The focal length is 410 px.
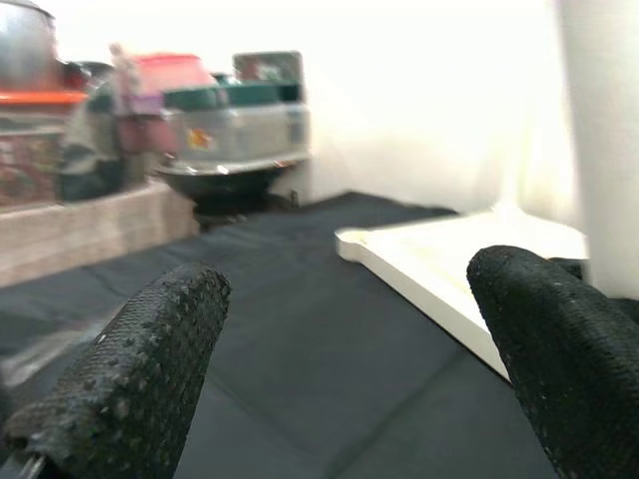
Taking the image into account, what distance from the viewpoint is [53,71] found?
3.579 feet

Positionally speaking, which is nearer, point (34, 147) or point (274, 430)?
point (274, 430)

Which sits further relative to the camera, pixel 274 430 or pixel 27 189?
pixel 27 189

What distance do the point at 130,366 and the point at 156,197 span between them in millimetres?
1255

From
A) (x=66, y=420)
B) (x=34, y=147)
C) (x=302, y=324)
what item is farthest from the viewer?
(x=34, y=147)

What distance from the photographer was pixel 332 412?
0.346 metres

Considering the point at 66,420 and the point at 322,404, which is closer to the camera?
the point at 66,420

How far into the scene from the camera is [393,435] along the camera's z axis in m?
0.322

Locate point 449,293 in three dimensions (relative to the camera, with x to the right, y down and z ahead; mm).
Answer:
(154, 66, 483)

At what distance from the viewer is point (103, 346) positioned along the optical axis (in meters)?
0.062

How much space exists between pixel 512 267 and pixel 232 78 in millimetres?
1356

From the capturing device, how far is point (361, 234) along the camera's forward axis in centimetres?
69.6

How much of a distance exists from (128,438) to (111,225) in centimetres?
122.7

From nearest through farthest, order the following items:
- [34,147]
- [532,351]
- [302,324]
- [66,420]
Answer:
[66,420]
[532,351]
[302,324]
[34,147]

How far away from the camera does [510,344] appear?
84 millimetres

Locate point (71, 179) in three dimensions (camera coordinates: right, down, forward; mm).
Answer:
(-668, -159, 1077)

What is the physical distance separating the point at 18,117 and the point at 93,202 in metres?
0.260

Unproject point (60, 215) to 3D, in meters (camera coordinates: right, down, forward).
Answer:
(-0.686, -0.062, 1.059)

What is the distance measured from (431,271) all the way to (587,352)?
50.3 centimetres

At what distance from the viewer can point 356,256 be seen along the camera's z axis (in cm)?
66.1

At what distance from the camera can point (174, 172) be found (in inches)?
40.01

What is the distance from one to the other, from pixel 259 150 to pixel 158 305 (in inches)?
40.77

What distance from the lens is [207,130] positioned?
1.040 m
